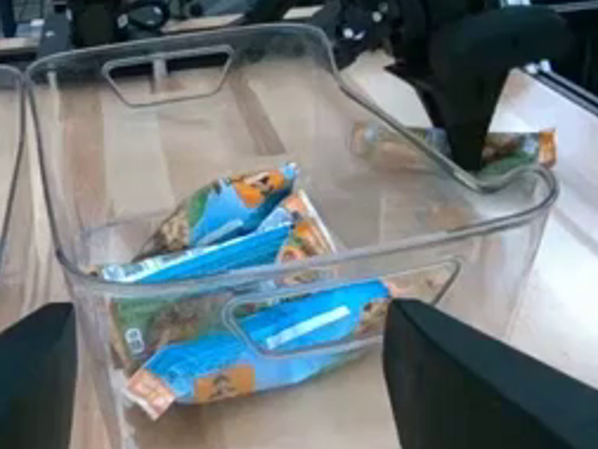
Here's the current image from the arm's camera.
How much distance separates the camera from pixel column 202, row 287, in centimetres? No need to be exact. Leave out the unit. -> 23
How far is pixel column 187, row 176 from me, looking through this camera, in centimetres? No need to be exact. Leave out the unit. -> 53
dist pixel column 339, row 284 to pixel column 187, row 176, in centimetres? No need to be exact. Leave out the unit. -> 30
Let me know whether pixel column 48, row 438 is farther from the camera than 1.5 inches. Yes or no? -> yes
